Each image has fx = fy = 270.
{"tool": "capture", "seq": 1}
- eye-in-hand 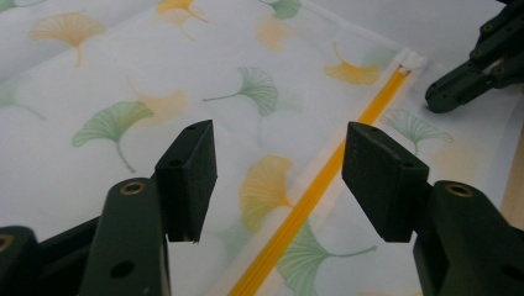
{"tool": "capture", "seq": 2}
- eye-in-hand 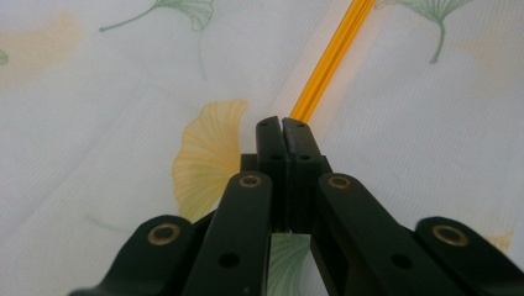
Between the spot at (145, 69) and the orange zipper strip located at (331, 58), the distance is 83 millimetres.
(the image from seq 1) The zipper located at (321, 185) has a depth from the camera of 173 millimetres.
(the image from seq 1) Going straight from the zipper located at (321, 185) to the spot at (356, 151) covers 78 millimetres.
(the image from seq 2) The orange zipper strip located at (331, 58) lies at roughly 120 millimetres from the camera.
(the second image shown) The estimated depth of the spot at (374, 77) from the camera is 118 millimetres.
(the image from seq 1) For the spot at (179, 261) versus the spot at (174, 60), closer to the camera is the spot at (179, 261).
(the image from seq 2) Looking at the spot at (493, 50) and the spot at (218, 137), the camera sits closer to the spot at (218, 137).
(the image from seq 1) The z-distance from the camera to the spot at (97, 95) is 202 millimetres.
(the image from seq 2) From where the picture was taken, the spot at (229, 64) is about 117 millimetres away.
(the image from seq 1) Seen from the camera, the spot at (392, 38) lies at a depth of 274 millimetres.
